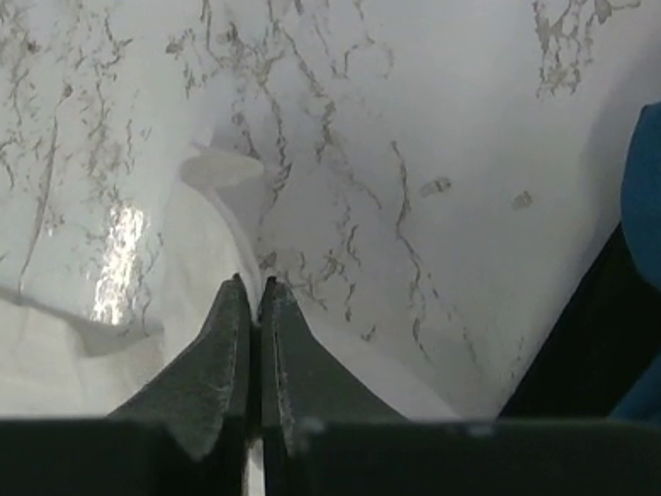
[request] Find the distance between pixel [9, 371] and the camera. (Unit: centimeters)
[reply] 22.2
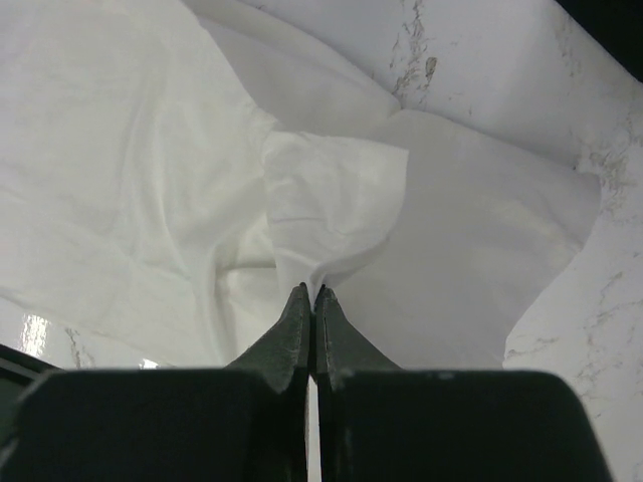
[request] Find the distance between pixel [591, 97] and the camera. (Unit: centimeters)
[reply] 26.4
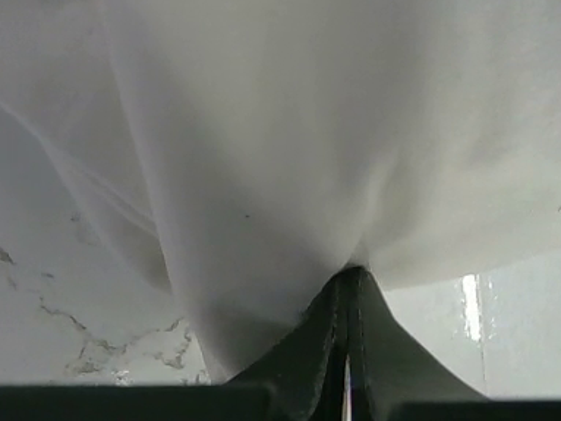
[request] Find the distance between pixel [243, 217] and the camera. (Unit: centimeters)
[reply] 13.0
